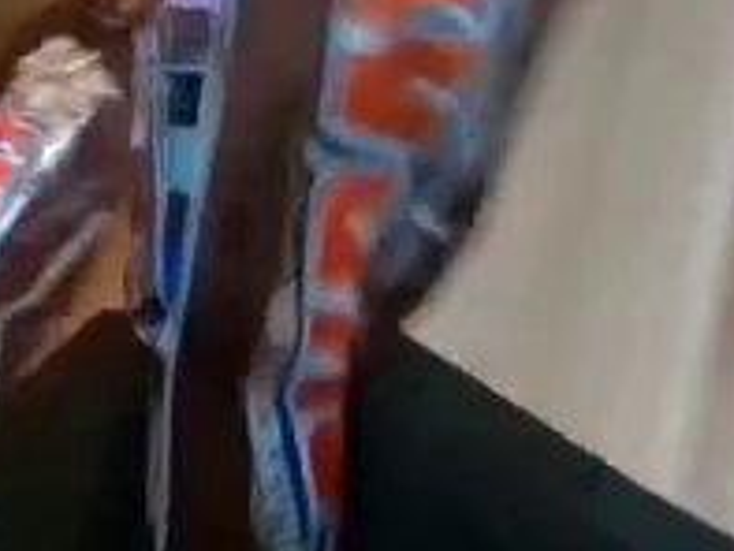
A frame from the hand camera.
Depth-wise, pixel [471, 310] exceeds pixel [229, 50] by 18 centimeters.
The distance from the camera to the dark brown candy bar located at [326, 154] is 9 centimeters.
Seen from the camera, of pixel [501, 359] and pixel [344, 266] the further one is pixel [501, 359].
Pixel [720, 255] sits 28 centimeters from the camera.
